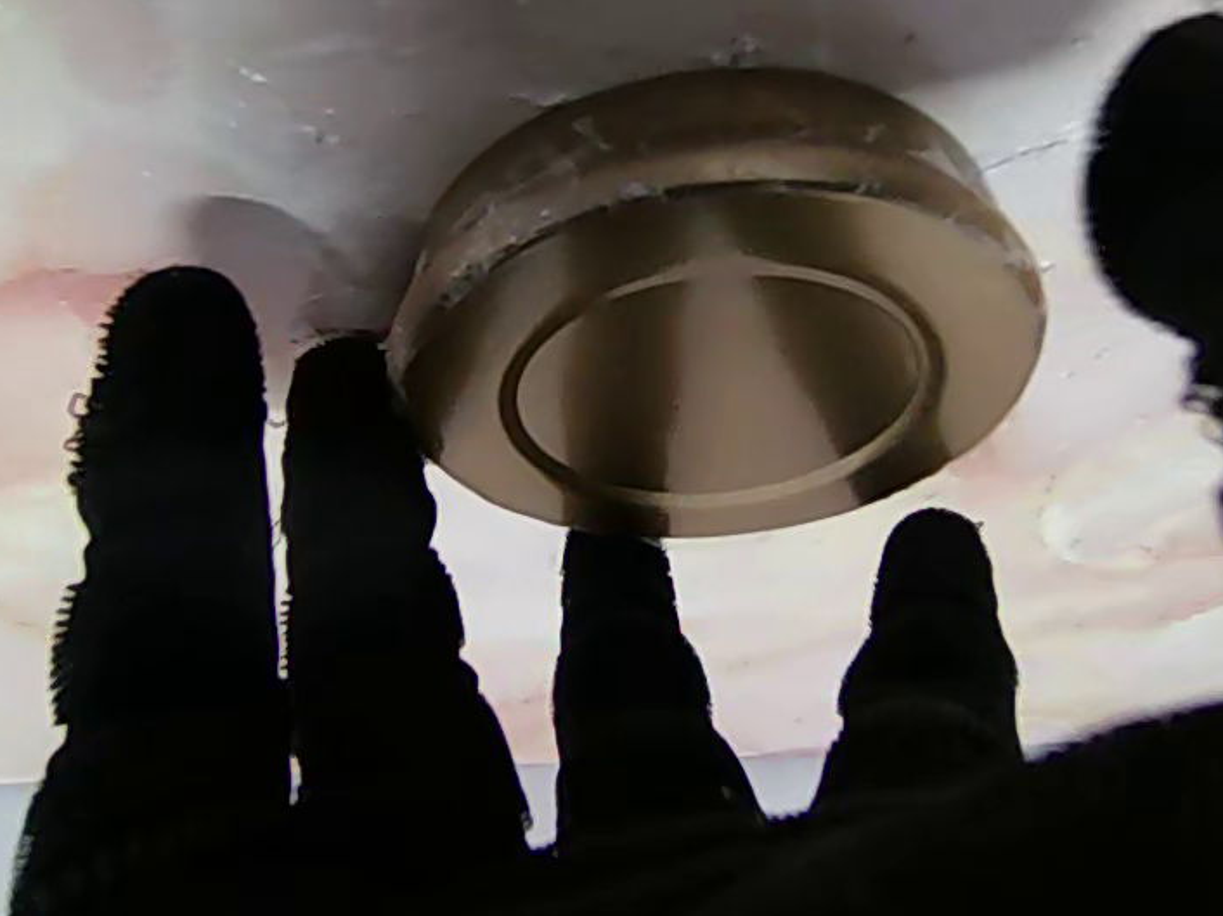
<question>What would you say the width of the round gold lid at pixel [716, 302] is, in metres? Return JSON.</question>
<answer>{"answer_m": 0.072}</answer>
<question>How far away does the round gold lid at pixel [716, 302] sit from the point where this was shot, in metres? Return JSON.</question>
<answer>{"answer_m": 0.107}</answer>
